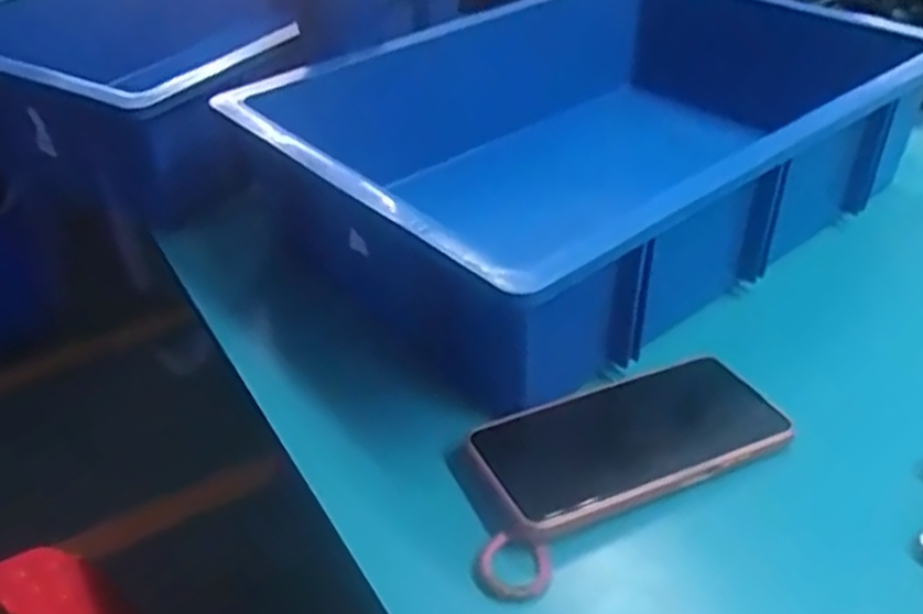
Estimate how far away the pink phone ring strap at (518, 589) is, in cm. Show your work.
Endpoints: (473, 568), (551, 568)
Physical span ~ 3.7 cm
Span in pixels = 551 - 473 = 78 px
Focal length ~ 860 px
Distance = focal length * physical span / span in pixels = 860 * 3.7 / 78 = 40.8 cm
